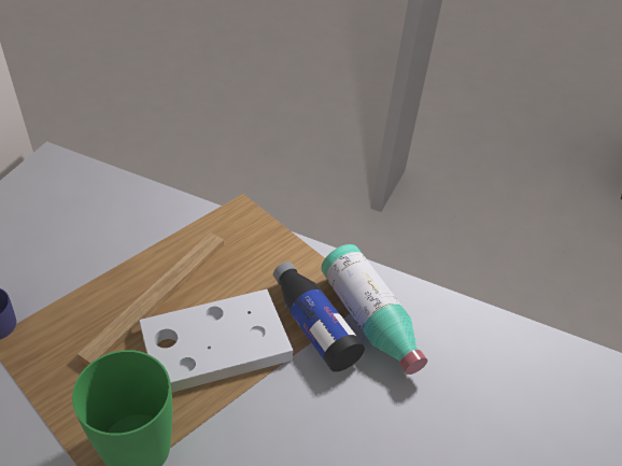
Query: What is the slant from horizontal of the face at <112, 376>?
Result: 86°
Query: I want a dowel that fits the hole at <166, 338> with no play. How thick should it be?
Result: 2.9 centimeters
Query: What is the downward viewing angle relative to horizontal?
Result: 45°
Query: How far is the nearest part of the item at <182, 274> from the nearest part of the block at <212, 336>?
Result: 0.6 centimeters
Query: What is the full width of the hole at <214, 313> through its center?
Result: 2.3 centimeters
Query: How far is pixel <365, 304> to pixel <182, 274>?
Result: 24.9 centimeters
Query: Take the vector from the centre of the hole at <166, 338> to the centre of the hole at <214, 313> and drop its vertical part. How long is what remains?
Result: 7.0 centimeters
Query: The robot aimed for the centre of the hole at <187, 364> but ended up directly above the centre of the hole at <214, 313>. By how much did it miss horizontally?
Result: 8.2 centimeters
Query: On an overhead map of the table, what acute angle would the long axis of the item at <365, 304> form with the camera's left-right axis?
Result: 62°
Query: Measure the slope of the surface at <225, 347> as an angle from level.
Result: 0°
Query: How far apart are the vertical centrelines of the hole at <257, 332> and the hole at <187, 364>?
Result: 9.6 centimeters
